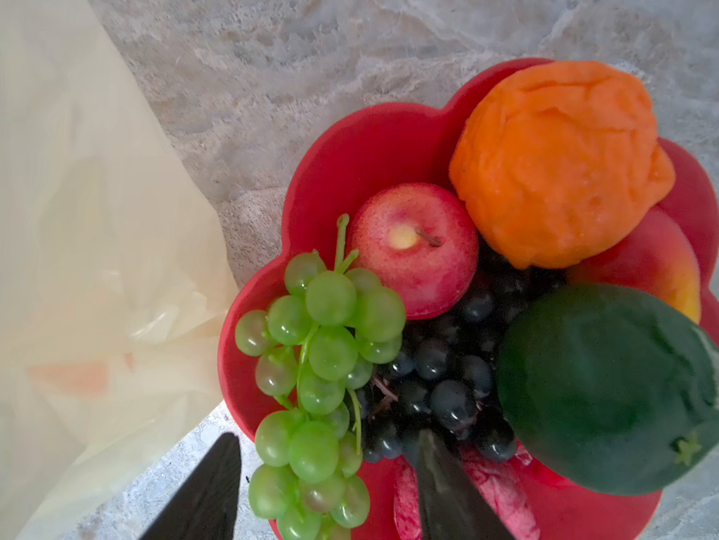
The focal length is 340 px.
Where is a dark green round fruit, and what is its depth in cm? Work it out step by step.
Location: (621, 392)
Edges: (546, 465), (676, 310)
Apparent size = √((676 − 546)² + (465 − 310)²) = 202 px
Physical size ≈ 6.8 cm
Depth = focal length × physical size ÷ apparent size = 340 × 6.8 ÷ 202 = 11.4 cm
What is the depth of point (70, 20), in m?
0.17
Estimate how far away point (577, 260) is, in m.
0.13
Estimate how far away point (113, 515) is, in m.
0.21
